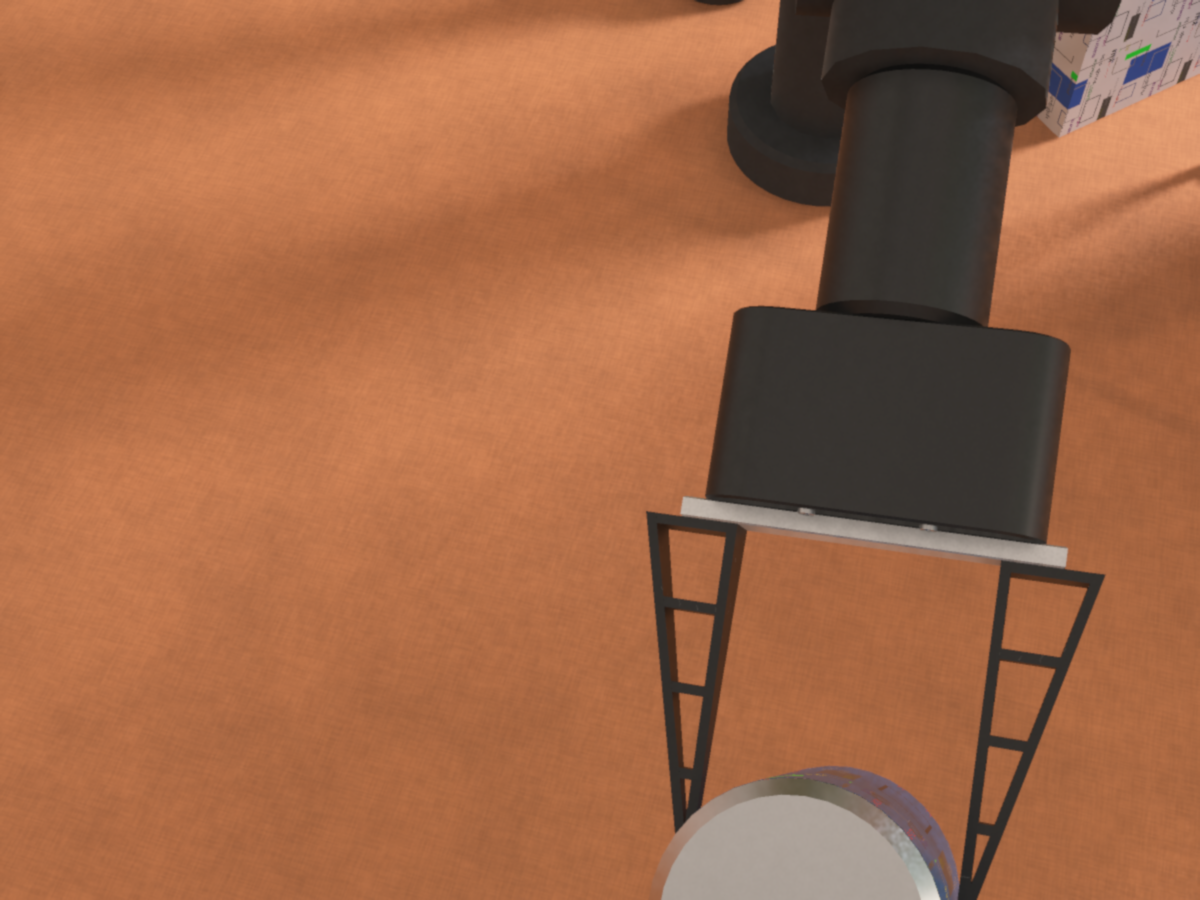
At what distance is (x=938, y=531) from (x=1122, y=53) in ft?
1.81

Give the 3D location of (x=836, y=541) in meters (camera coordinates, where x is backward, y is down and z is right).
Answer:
(-0.441, 0.027, 0.069)

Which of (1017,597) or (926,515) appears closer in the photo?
(926,515)

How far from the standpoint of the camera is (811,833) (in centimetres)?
37.1

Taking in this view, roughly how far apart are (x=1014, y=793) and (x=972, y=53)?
0.20 metres

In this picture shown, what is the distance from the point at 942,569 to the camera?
0.74 meters

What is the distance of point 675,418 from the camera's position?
79.8 cm

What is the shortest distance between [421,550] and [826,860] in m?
0.42

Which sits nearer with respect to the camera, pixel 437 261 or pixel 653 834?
pixel 653 834

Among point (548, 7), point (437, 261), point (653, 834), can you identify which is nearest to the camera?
point (653, 834)

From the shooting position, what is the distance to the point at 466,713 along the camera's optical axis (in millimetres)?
707

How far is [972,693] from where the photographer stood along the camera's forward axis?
2.320ft

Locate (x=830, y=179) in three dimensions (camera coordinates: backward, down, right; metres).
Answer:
(-0.854, -0.153, 0.130)

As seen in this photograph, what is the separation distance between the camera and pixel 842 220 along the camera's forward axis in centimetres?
43.6

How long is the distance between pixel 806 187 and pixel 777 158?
24 mm

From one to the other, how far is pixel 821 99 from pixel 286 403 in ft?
1.11

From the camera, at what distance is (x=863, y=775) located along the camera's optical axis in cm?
44.5

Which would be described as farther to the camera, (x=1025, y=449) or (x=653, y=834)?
(x=653, y=834)

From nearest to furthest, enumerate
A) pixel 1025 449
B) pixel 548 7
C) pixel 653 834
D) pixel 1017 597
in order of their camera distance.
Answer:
pixel 1025 449 < pixel 653 834 < pixel 1017 597 < pixel 548 7

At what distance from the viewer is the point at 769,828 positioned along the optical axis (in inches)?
14.73

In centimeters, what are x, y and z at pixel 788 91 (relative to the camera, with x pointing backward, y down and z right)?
(-84.8, -20.1, 10.6)

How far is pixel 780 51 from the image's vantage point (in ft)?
2.75

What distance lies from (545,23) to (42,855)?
0.58 metres
